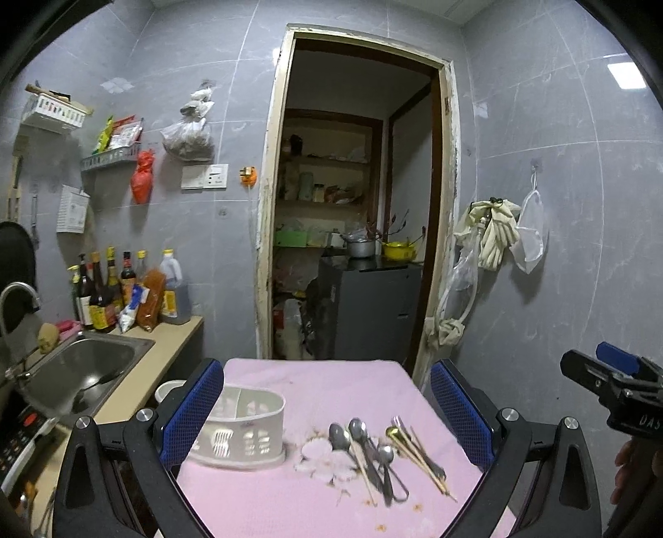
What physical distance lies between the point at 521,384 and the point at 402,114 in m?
1.918

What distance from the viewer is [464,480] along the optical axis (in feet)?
0.935

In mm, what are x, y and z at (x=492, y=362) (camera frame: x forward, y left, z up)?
(799, -630, -283)

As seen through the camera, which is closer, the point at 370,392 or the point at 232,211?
the point at 370,392

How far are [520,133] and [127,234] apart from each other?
1514 millimetres

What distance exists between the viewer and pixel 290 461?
1.137 ft

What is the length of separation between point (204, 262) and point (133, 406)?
57.0cm

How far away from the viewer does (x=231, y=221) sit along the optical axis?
813 millimetres

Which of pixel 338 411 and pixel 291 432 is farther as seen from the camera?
pixel 338 411

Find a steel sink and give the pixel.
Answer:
(83,368)

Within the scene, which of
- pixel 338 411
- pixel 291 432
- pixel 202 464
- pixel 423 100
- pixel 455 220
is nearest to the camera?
pixel 202 464

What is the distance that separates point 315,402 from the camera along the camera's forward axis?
0.500 m

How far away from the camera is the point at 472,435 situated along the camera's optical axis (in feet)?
0.213

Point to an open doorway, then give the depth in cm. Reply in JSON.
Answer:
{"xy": [356, 207], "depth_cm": 219.1}

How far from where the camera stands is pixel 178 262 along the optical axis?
0.812 metres

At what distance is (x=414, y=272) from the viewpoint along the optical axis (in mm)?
1404

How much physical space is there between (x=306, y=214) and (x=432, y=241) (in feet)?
4.460

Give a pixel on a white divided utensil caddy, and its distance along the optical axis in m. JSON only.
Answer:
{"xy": [245, 426], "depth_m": 0.288}

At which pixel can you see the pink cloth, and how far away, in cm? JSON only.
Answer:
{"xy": [315, 385], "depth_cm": 55.5}

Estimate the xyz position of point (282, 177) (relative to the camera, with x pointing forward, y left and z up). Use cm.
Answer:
(198.0, 38.0, 92.9)

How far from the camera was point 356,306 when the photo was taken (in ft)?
4.449
